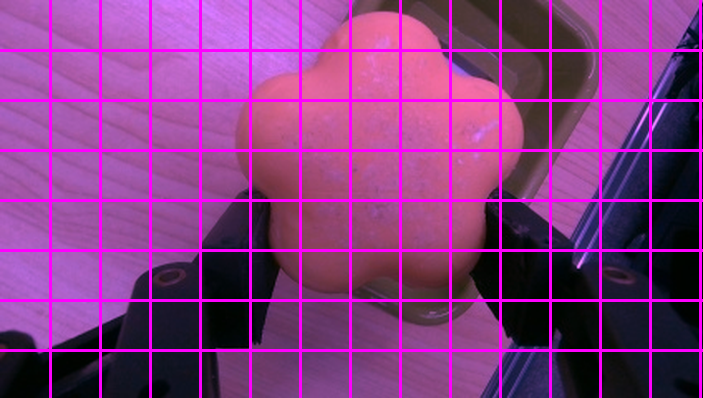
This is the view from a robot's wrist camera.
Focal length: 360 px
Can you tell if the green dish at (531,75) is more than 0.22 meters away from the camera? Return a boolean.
false

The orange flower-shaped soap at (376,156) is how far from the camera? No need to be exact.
about 0.07 meters

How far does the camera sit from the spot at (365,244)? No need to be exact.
about 0.07 meters

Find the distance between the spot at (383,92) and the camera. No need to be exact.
about 0.07 meters

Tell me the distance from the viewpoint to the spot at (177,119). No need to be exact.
about 0.14 meters

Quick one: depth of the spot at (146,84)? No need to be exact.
about 0.14 meters

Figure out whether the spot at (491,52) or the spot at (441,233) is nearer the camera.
the spot at (441,233)

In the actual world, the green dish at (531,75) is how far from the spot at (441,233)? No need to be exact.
about 0.12 meters

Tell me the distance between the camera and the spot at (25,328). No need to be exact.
about 0.14 meters

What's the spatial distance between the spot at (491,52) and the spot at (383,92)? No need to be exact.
about 0.11 meters

